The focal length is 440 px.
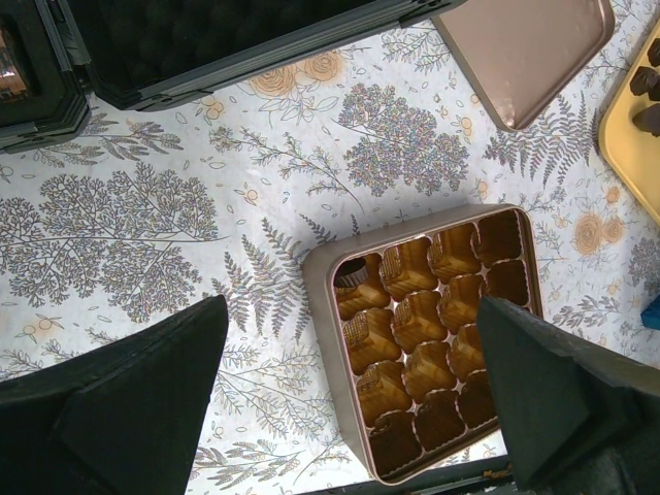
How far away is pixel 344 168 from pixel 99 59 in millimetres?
179

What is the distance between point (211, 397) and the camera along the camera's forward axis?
335 mm

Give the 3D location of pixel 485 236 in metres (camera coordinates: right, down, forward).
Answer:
(0.131, -0.009, 0.365)

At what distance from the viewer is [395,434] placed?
0.34 m

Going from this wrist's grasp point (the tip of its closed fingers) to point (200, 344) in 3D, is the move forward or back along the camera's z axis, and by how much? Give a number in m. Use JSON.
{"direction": "back", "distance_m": 0.023}

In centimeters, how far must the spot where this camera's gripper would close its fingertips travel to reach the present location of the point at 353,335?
19.7

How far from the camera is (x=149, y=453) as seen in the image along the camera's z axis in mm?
96

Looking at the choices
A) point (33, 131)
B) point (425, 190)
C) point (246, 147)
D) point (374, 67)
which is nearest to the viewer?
point (33, 131)

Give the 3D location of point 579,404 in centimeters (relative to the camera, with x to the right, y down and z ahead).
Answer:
(4.7, 3.0, 7.9)

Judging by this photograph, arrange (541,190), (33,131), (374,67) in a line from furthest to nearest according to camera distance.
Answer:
1. (541,190)
2. (374,67)
3. (33,131)

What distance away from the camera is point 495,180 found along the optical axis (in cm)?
40.9

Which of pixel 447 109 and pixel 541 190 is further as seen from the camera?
pixel 541 190

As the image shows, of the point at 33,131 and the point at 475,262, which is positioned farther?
the point at 475,262

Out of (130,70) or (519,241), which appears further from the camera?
(519,241)

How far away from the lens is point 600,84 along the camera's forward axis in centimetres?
44.7

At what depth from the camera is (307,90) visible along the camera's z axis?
34.0cm

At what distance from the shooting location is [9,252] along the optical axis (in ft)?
0.93

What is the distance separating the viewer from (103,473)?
3.14 inches

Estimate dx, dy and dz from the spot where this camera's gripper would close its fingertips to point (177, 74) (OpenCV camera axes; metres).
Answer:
(-0.084, -0.107, 0.080)

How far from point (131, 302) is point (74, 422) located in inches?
10.10

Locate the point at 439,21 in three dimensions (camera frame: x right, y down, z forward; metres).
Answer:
(0.093, -0.191, 0.369)

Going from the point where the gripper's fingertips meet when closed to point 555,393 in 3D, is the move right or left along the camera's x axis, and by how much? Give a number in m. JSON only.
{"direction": "right", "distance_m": 0.039}

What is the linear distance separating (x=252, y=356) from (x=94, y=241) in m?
0.14

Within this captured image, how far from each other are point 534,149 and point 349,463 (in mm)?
341

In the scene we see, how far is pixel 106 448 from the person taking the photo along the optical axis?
0.264 ft

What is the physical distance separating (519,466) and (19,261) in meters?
0.30

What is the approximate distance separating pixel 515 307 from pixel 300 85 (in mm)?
267
